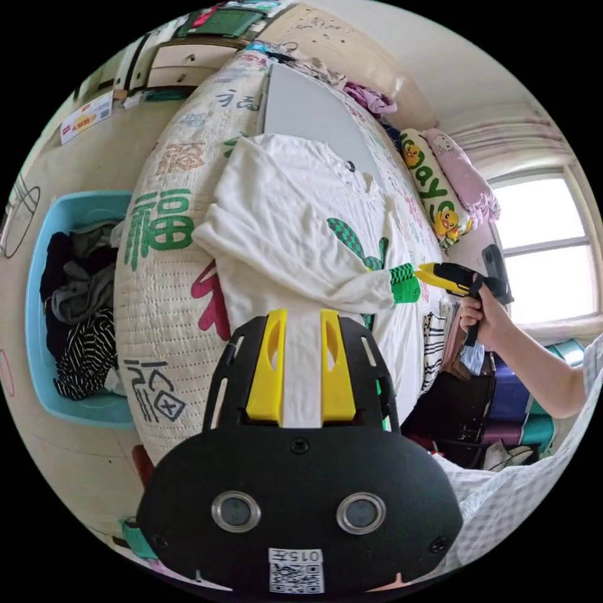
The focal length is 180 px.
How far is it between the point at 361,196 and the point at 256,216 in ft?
1.023

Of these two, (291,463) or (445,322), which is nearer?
(291,463)

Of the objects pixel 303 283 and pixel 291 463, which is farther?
pixel 303 283

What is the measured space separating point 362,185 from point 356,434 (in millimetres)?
509

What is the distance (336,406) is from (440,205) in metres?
1.438

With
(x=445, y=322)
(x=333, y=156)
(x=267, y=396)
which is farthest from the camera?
(x=445, y=322)

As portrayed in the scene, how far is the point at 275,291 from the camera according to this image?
197 millimetres

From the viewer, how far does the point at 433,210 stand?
928 mm

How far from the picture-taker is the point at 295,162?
0.239 m

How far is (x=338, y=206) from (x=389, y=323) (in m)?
0.251

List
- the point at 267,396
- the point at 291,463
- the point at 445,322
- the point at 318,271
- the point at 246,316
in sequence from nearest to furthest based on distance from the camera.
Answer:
the point at 291,463 < the point at 267,396 < the point at 246,316 < the point at 318,271 < the point at 445,322

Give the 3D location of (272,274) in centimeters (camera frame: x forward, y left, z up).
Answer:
(18.4, 3.5, 3.6)

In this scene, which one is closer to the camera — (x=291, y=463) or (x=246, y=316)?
(x=291, y=463)

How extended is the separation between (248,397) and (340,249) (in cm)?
25.5

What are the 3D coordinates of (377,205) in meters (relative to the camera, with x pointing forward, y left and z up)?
(0.417, -0.203, 0.287)

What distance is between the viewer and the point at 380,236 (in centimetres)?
39.4

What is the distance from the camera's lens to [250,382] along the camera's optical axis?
0.240 feet

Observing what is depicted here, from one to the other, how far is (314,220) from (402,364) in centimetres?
38.9

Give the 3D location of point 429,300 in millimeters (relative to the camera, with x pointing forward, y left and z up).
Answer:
(687, -572, 36)

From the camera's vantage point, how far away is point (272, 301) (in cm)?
19.3

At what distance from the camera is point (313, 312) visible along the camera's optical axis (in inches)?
9.03

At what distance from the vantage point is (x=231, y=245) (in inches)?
6.14

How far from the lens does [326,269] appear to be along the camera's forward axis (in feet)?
0.821
